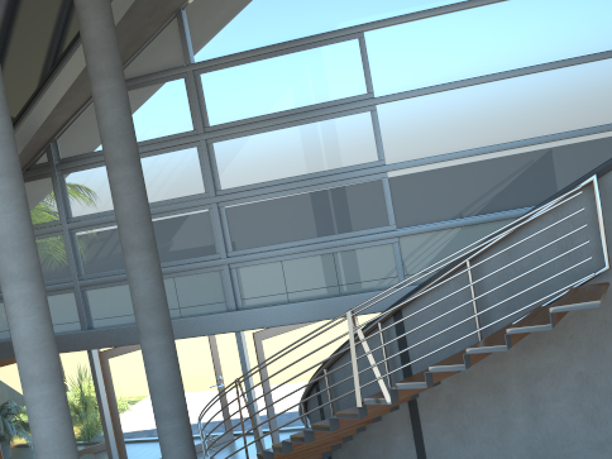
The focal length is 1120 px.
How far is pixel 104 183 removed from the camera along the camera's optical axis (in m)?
16.5

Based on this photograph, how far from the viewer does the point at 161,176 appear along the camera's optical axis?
16.1 metres

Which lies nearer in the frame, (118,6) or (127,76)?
(118,6)

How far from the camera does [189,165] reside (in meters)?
16.0

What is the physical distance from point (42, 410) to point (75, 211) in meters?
7.37

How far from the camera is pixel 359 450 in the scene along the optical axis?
11328 millimetres

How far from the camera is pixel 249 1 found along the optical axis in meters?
15.5

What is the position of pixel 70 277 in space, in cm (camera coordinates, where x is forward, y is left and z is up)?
(1692, 360, -73)

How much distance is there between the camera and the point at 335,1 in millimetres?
15163

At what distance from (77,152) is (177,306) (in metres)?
2.75

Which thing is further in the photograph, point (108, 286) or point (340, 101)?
point (108, 286)

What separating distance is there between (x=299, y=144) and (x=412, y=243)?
6.73ft

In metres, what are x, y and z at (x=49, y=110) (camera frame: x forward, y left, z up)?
(15.38, 3.52, 1.63)

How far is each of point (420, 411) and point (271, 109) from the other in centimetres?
623

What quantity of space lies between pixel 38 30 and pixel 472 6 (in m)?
5.49

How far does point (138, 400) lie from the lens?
16.6 m

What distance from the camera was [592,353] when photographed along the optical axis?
950cm

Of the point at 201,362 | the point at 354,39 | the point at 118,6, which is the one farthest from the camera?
the point at 201,362

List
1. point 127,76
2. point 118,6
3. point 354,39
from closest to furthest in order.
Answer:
1. point 118,6
2. point 354,39
3. point 127,76

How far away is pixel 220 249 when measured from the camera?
1587 cm

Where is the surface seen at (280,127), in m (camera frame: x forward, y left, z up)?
(15.47, 0.36, 1.39)

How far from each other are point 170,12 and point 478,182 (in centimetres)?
481
